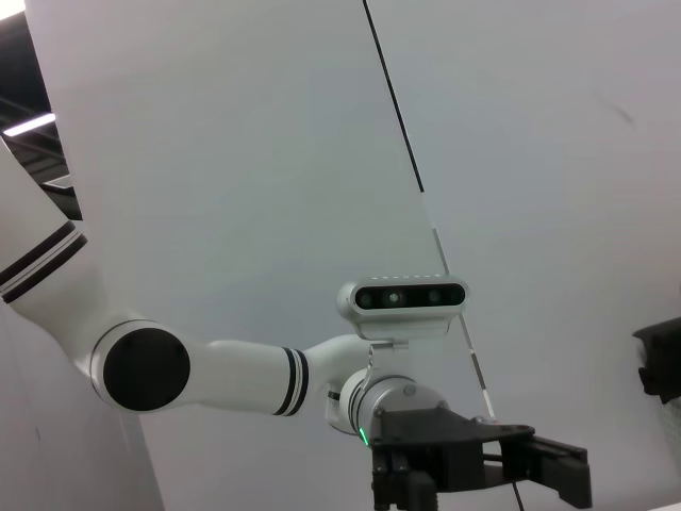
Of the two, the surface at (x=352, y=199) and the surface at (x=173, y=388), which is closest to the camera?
The surface at (x=173, y=388).
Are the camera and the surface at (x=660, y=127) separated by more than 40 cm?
Yes.
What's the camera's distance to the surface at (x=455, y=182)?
71.4 cm.
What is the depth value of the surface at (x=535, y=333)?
71.0 cm.
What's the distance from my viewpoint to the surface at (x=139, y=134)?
75.0 cm.
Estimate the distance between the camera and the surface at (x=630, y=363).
69.8 cm.
